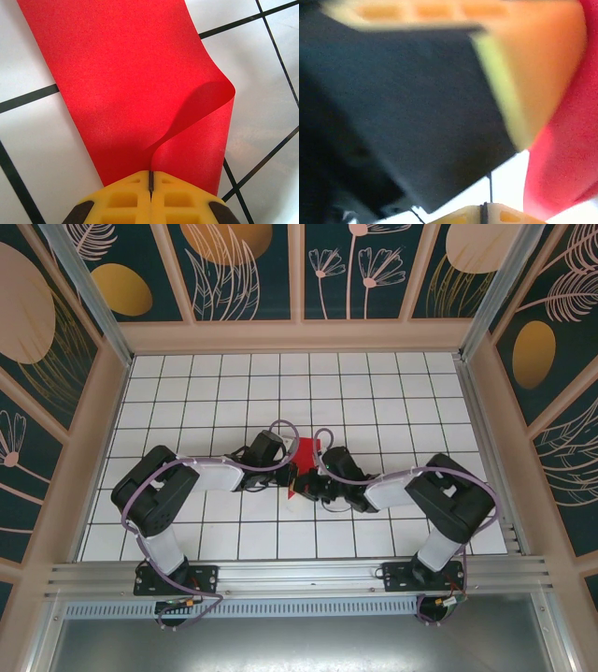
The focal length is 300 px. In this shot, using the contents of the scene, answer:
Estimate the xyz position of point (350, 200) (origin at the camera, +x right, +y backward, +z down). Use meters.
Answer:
(-0.028, -0.087, 0.025)

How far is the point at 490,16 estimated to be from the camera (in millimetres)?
68

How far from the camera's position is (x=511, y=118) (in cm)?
6.9

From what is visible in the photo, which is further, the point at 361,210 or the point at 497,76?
the point at 361,210

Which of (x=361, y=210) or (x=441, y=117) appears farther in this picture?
(x=361, y=210)

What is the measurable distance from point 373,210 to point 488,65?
0.193ft

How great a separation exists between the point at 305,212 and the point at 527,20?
0.068 m

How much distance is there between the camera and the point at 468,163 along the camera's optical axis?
0.249ft

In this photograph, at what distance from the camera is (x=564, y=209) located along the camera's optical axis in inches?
3.96

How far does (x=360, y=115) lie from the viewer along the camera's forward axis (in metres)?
0.062

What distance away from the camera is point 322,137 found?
0.070 meters

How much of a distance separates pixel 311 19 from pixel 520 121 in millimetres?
51

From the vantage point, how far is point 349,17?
64 mm

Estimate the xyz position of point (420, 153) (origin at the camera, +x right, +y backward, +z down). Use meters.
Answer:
(-0.006, -0.072, 0.010)

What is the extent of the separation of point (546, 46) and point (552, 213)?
0.223 feet

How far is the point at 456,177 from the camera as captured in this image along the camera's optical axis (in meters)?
0.078

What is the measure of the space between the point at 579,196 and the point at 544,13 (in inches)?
2.38

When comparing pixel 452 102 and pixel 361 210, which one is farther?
pixel 361 210

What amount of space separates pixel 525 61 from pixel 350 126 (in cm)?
4.0

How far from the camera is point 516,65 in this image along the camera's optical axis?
6.2cm

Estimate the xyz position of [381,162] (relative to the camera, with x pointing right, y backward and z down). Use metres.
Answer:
(-0.016, -0.072, 0.012)
